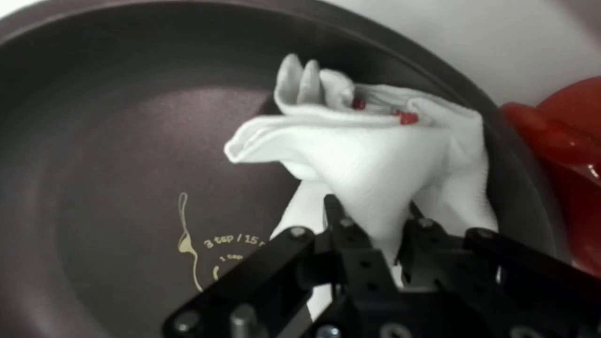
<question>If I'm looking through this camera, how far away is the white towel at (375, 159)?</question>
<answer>0.136 m</answer>
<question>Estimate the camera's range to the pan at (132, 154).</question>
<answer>0.188 m</answer>
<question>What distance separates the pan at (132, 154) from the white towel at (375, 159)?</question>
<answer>0.132 m</answer>
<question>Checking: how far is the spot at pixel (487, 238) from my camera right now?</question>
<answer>0.120 m</answer>
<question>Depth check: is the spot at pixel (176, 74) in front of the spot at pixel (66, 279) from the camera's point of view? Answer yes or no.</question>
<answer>Yes</answer>
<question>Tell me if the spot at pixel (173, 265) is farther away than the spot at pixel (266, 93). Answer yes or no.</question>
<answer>Yes</answer>
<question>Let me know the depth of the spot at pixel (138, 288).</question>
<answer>0.227 m</answer>
